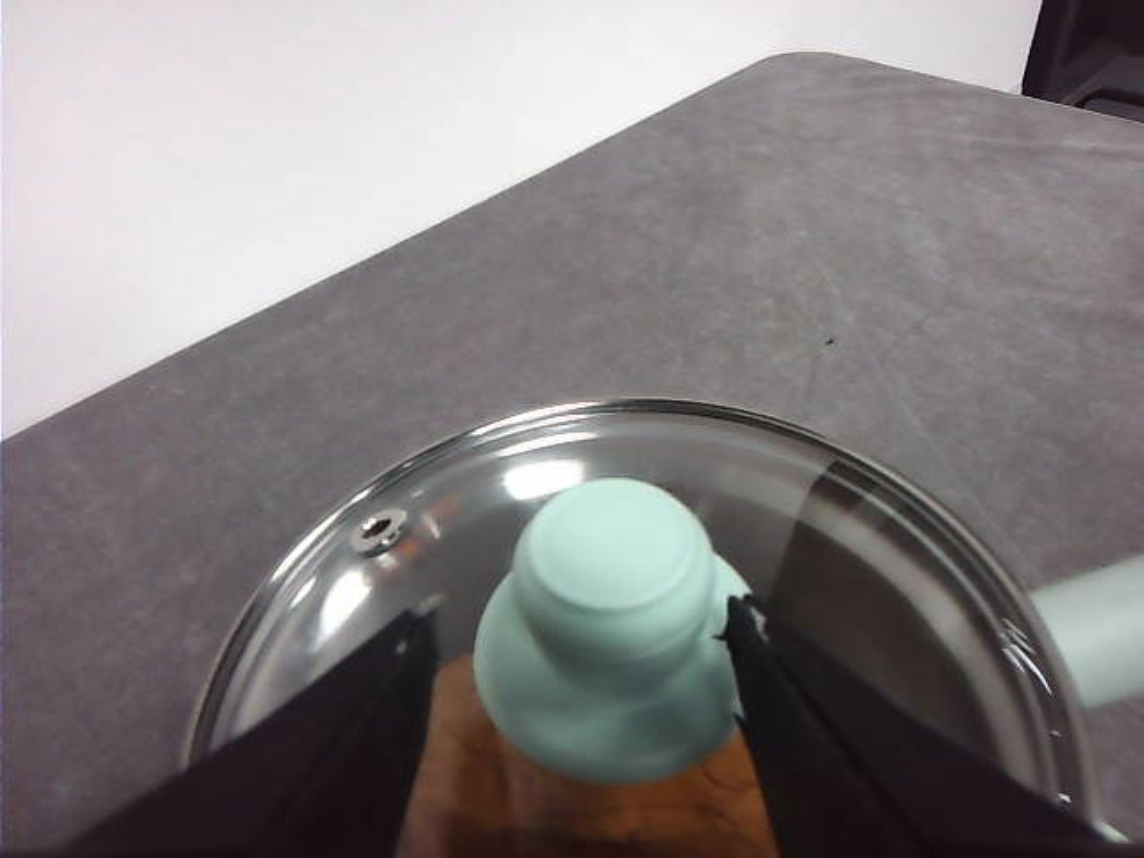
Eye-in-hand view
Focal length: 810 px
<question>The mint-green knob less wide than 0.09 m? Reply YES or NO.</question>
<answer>YES.</answer>
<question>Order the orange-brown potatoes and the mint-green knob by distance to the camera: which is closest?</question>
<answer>The nearer to the camera, of the orange-brown potatoes and the mint-green knob, is the mint-green knob.</answer>
